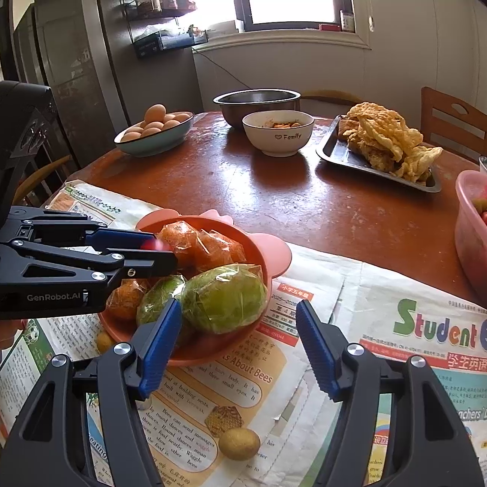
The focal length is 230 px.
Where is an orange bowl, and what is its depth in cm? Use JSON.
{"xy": [264, 249], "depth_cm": 18.3}
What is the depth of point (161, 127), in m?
0.420
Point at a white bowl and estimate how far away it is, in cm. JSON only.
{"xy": [277, 142], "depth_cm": 30.8}
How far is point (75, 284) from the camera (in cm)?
8.0
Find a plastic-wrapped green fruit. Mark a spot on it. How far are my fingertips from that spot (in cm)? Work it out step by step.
Where the fingertips would meet: at (240, 310), depth ≈ 12.9 cm
Plastic-wrapped green fruit: at (225, 298), depth ≈ 12.3 cm
Forward = object depth - fingertip depth = 12.3 - 12.9 = -0.6 cm
Right of the fingertips ≈ -0.8 cm
Down from the fingertips ≈ -0.9 cm
Straight-line distance = √(forward² + right² + down²) = √((-0.6)² + (-0.8)² + (-0.9)²) = 1.3 cm
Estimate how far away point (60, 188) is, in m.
0.426
